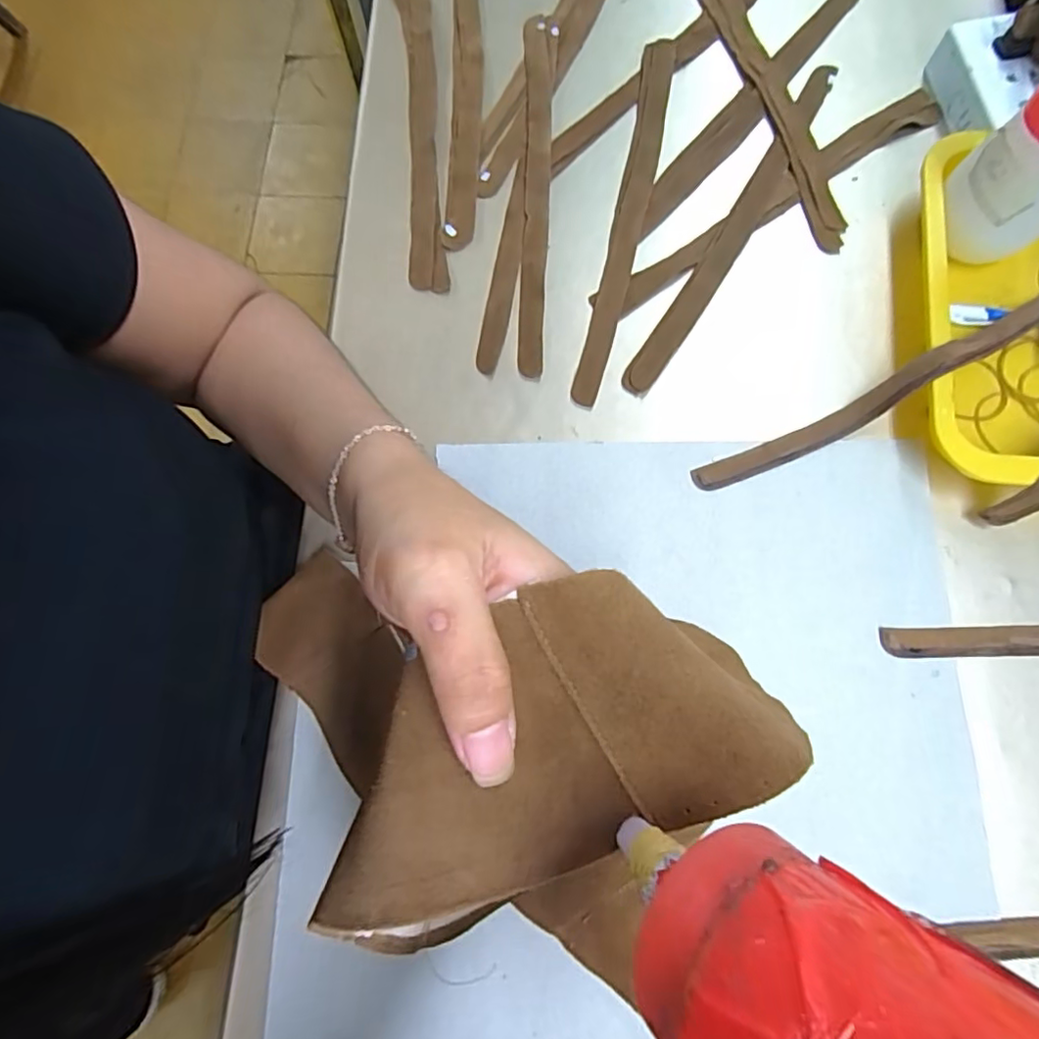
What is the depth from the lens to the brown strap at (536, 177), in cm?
44.1
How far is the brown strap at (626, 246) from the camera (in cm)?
43.6
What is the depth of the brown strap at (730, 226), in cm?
43.5
